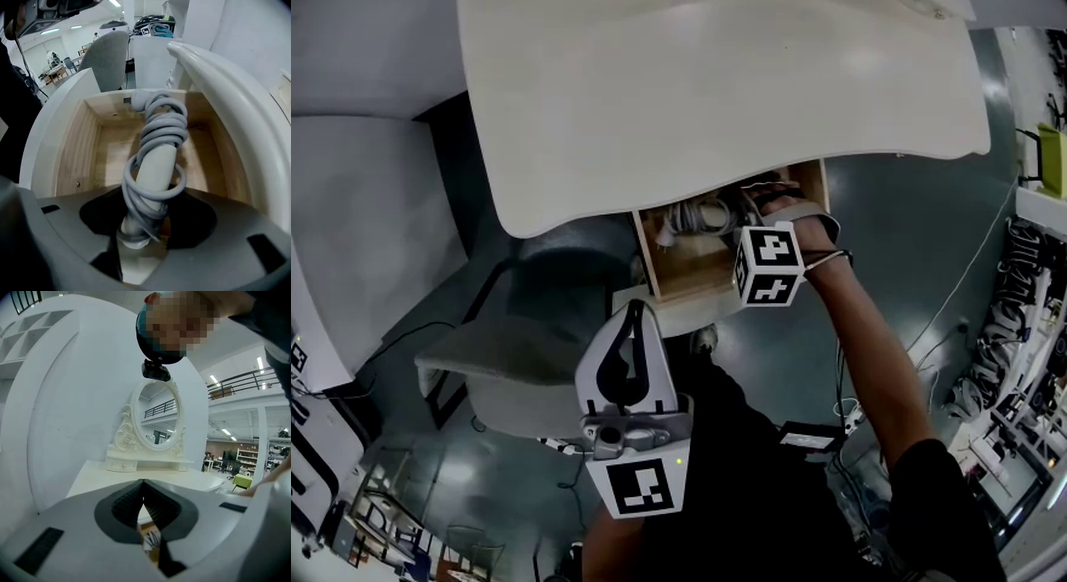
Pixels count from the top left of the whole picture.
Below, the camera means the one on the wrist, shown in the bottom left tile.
Prompt: So how far away from us is point (202, 372) in this picture? A rough figure will do. Don't use digits.
Response: Three hundred sixty centimetres.

Prompt: Which is closest to the camera between point (191, 452) and point (83, 458)?
Response: Point (83, 458).

Prompt: Between point (191, 452) and point (61, 412), how far is it? A rough figure will do. Don't use digits.
Response: One hundred twenty-three centimetres.

Prompt: At what distance from the camera does point (113, 359) appear? A rough figure will do. Don't use digits.
Response: Fifty-two centimetres.

Prompt: What is the distance between the camera and point (120, 397)? A rough figure will do. Don't use digits.
Response: Fifty-seven centimetres.

Prompt: Estimate the camera's range to point (61, 412). A rough figure will do. Don't use digits.
Response: Forty centimetres.

Prompt: So how far away from us is point (137, 384) in this picture? A rough figure will do. Don't use digits.
Response: Sixty-one centimetres.

